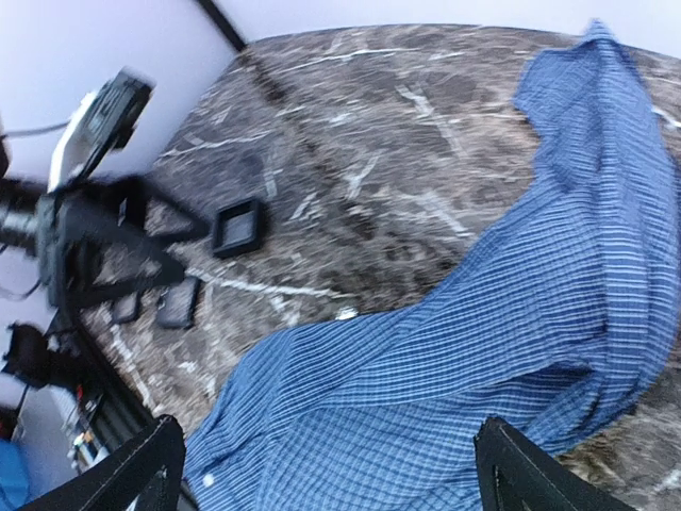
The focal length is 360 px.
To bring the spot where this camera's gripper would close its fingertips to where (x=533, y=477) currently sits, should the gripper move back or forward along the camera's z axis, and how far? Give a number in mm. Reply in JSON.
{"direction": "back", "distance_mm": 31}

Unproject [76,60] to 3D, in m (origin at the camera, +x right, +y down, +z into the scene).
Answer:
(-0.482, -0.371, 0.503)

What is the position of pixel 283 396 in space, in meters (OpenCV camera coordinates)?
(-0.041, 0.121, 0.299)

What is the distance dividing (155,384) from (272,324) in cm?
18.8

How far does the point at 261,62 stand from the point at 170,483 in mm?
746

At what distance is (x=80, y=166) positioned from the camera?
203 millimetres

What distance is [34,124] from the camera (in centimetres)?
47.9

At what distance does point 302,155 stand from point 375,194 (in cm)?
13.2

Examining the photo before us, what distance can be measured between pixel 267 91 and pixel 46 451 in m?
0.77

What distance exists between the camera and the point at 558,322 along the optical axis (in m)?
0.20

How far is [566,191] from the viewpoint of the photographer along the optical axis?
25.8cm

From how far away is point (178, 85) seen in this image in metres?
0.70

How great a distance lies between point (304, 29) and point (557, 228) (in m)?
0.65

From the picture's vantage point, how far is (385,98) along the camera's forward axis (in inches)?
17.98

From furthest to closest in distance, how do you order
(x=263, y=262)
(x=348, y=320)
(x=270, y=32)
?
1. (x=270, y=32)
2. (x=263, y=262)
3. (x=348, y=320)

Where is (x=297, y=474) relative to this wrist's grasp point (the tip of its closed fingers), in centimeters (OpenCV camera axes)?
(-2.7, 11.8, 15.6)

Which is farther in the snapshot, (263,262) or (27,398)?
(27,398)

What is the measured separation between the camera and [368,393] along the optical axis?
0.26 metres

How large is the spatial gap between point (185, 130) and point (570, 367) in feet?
2.38

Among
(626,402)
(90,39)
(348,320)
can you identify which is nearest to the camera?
(626,402)

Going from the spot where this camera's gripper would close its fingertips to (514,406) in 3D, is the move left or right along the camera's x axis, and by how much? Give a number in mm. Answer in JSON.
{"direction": "right", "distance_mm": 119}

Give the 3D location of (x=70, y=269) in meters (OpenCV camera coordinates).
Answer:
(-0.150, 0.008, 0.173)

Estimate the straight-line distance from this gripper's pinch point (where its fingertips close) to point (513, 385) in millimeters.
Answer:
171

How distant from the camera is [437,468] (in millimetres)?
211

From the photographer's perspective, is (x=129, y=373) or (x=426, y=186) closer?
(x=426, y=186)

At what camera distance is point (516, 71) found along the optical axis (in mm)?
384

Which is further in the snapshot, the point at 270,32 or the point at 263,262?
the point at 270,32
